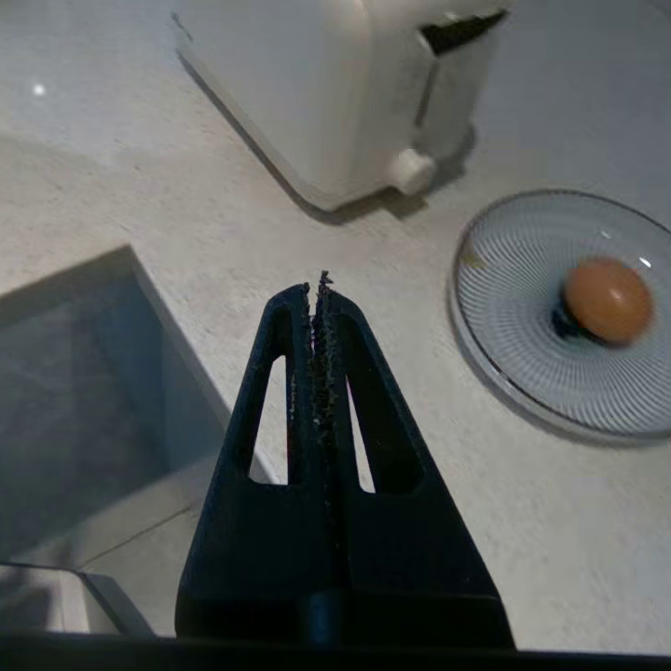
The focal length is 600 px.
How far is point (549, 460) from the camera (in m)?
0.349
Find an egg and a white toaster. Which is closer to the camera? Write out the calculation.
Egg: pixel (607, 300), depth ≈ 36.0 cm
White toaster: pixel (343, 85), depth ≈ 31.0 cm
Comparison: 31.0 < 36.0
Answer: white toaster
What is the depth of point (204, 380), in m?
0.365
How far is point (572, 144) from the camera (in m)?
0.483
